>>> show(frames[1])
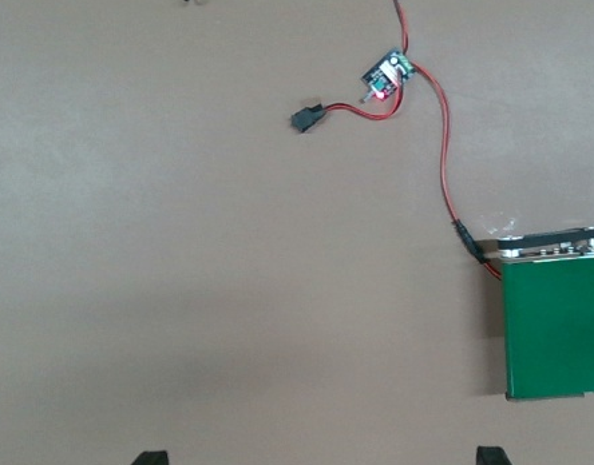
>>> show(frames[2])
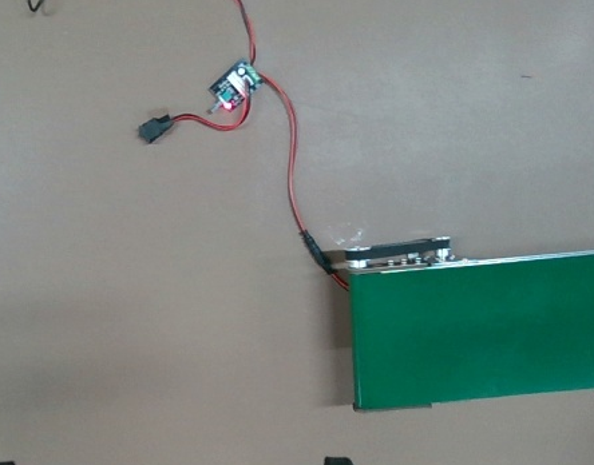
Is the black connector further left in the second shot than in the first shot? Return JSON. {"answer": "yes"}
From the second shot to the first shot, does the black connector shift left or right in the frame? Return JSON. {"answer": "right"}
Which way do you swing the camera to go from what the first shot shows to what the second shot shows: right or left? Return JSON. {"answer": "right"}
